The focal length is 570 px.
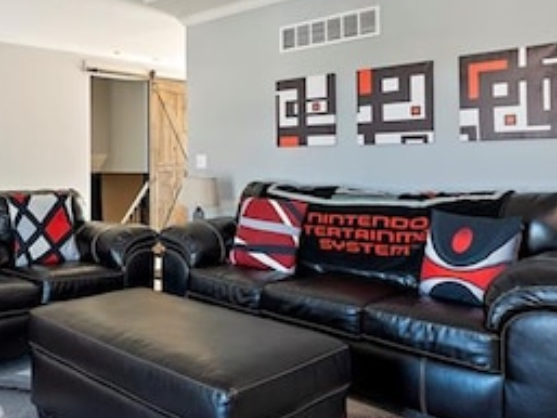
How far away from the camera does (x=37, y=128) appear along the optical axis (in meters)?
6.04

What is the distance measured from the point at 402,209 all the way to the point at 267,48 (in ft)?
5.95

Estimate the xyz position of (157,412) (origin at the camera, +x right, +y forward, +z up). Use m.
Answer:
(-0.41, 1.88, -0.65)

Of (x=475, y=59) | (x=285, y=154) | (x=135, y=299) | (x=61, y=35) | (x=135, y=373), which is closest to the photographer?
(x=135, y=373)

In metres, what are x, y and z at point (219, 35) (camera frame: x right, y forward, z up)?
(-0.52, 4.69, 1.47)

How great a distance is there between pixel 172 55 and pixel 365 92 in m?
3.81

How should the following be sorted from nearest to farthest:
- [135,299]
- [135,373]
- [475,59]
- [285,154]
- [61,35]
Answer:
[135,373], [135,299], [475,59], [285,154], [61,35]

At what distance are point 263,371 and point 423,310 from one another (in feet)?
3.44

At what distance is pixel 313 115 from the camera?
13.6 feet

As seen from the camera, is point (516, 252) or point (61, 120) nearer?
point (516, 252)

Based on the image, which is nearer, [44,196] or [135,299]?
[135,299]

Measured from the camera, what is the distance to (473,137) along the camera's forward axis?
351cm

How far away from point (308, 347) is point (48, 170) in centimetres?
506

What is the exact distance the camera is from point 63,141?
20.7 ft

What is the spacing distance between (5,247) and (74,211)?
517 millimetres

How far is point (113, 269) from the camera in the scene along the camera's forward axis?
11.5ft

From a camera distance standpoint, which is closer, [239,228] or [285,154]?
[239,228]

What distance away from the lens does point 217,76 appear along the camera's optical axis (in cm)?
473

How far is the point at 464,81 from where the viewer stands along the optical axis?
11.5ft

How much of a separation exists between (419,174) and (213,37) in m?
2.13

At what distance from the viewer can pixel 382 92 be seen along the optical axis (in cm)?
382

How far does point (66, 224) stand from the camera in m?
3.61

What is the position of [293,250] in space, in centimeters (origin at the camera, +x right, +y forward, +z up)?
(6, 343, -22)
